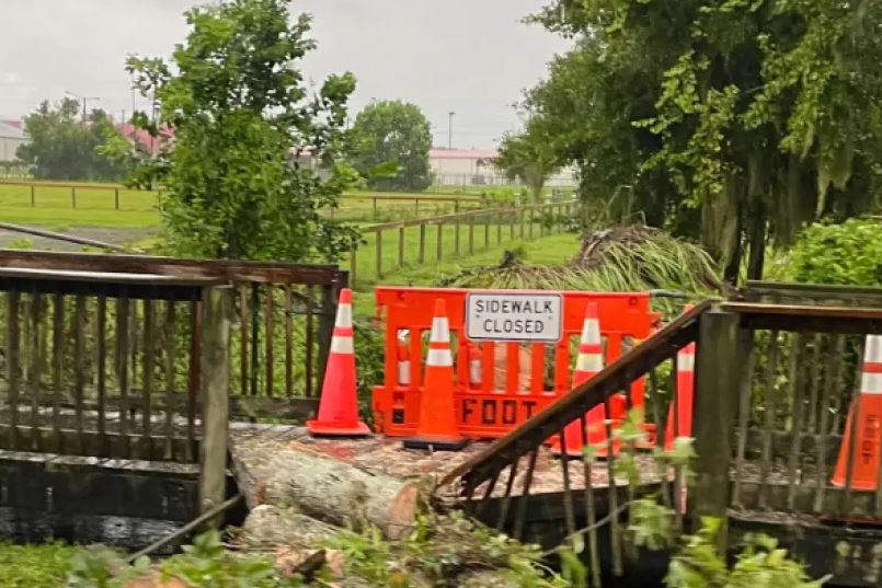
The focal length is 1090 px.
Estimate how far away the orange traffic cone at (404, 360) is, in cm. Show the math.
Endpoints: (403, 328), (404, 385)
True size ≈ 35.4 cm
Size in pixels = sqrt((404 - 403)^2 + (385 - 328)^2) = 57 px
Distance from the camera = focal length * true size / size in pixels = 1090 * 35.4 / 57 = 676.9 cm
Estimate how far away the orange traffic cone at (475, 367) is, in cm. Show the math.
Endpoints: (475, 344), (475, 384)
True size ≈ 25.3 cm
Size in pixels = 384 - 344 = 40 px
Distance from the camera = focal length * true size / size in pixels = 1090 * 25.3 / 40 = 689.4 cm
